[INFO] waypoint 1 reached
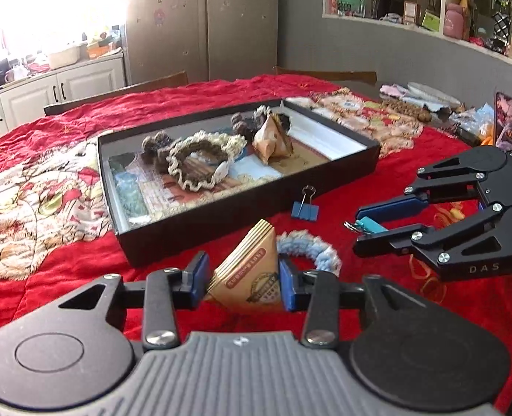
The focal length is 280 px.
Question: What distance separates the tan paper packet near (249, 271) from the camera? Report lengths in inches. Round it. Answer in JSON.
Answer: {"answer_in": 5}

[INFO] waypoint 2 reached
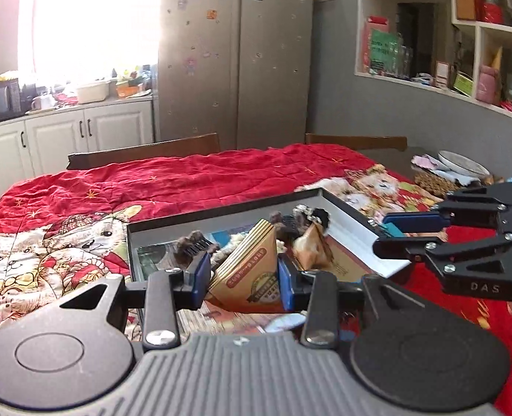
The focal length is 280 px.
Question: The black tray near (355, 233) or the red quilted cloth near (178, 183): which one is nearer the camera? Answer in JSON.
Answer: {"answer": "black tray"}

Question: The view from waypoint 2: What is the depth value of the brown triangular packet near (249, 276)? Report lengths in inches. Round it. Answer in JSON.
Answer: {"answer_in": 5}

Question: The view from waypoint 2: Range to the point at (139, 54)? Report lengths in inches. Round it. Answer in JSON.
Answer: {"answer_in": 68}

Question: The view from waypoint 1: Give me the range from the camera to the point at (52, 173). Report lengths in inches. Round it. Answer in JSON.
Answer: {"answer_in": 13}

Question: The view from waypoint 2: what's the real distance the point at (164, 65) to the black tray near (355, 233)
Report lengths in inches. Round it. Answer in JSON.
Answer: {"answer_in": 50}

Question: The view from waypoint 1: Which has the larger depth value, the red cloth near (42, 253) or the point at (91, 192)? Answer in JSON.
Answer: {"answer": "point at (91, 192)"}

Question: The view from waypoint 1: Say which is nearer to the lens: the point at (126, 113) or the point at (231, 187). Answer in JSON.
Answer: {"answer": "point at (231, 187)"}

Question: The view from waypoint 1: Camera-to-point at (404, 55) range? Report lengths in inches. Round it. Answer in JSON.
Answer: {"answer_in": 35}

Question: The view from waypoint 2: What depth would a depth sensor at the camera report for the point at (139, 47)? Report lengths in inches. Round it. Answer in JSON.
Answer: {"answer_in": 68}

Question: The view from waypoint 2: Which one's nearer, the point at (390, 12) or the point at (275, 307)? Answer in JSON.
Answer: {"answer": "point at (275, 307)"}

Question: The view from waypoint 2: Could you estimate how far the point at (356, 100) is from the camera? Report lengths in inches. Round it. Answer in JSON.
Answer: {"answer_in": 53}

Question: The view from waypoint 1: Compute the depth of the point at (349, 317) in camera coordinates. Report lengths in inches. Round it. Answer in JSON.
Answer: {"answer_in": 7}

